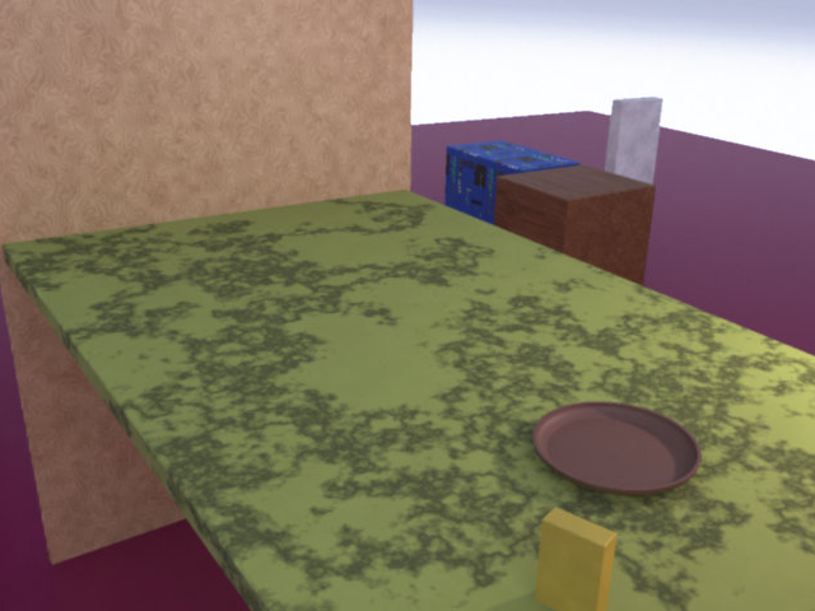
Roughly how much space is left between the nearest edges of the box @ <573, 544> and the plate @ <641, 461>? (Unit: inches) 4.9
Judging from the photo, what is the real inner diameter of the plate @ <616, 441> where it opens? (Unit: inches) 6.1
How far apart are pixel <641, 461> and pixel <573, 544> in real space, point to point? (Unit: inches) 9.2
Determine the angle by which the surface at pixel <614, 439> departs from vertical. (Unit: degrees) 90
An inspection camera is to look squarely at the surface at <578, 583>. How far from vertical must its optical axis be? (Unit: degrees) 90
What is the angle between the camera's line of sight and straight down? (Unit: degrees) 68
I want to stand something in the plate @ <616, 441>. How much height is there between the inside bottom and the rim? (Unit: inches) 0.5
